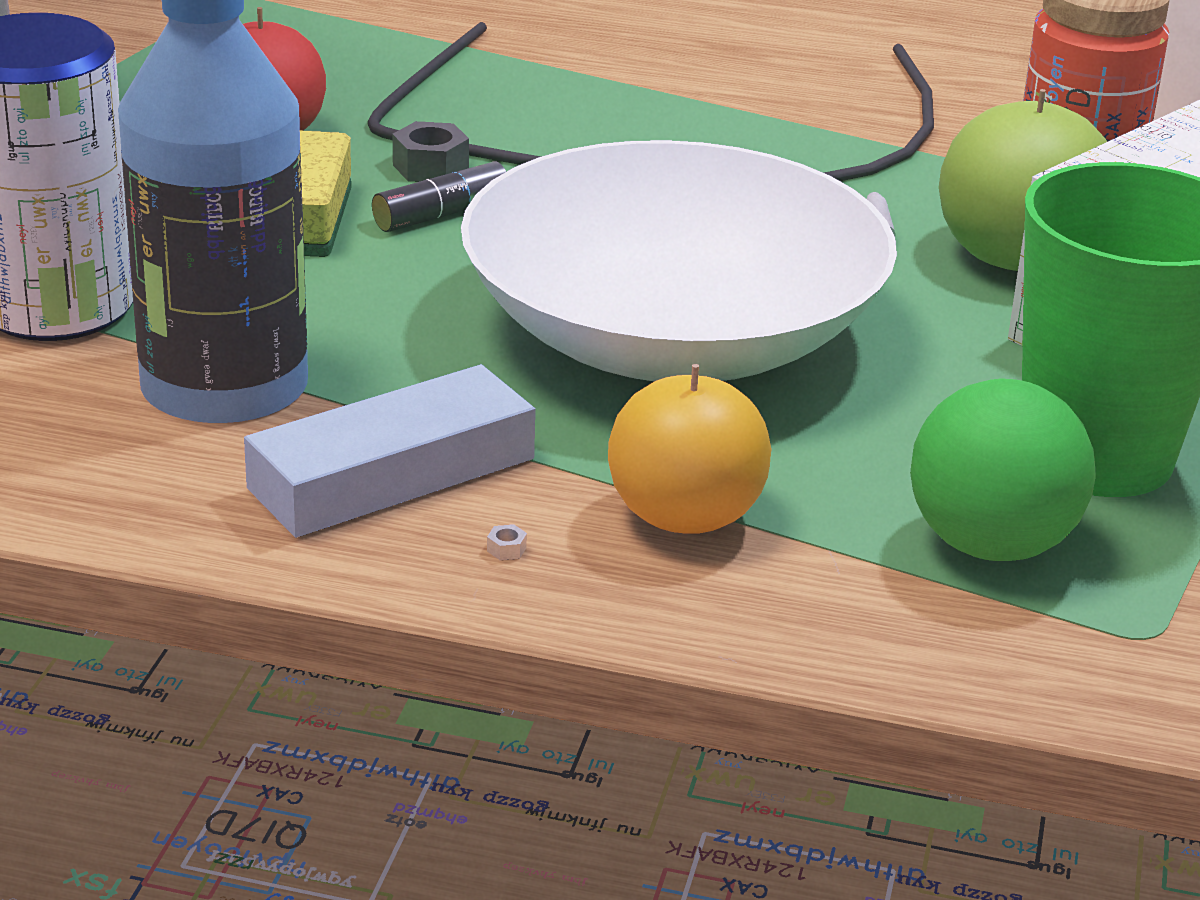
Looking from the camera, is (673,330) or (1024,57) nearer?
(673,330)

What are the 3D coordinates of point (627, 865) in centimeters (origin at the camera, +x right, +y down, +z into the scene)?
(1.9, 28.9, 160.6)

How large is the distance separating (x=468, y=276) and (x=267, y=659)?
25.5 cm

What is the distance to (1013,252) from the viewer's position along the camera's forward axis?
40.14 inches

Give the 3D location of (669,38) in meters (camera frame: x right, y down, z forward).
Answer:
(0.038, -0.226, 1.269)

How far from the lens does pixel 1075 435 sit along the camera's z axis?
2.704 feet

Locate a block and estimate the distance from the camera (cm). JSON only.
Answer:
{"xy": [388, 449], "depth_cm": 85.9}

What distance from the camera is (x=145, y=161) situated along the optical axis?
861 millimetres

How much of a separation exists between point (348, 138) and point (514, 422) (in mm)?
251

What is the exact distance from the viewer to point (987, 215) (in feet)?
3.324

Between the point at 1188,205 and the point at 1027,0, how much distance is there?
1.563ft

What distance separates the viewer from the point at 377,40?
1.249m

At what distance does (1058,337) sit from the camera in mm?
862

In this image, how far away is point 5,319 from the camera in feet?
3.141

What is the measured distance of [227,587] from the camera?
2.703 feet

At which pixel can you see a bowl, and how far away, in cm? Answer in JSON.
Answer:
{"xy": [677, 256], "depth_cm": 103.2}

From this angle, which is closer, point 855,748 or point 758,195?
point 855,748

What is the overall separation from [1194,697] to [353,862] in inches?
35.90

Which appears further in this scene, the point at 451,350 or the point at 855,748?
the point at 451,350
